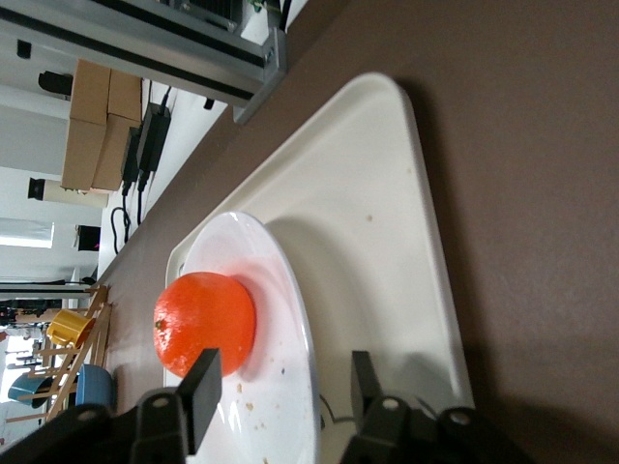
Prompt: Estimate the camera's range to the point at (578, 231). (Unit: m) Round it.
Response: 0.11 m.

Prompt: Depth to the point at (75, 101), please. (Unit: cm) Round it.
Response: 72 cm.

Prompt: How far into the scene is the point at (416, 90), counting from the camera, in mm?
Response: 171 mm.

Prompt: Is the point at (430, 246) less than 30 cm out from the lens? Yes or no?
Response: Yes.

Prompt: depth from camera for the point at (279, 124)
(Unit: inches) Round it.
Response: 11 in.

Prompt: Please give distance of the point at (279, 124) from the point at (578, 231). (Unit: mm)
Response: 208 mm.

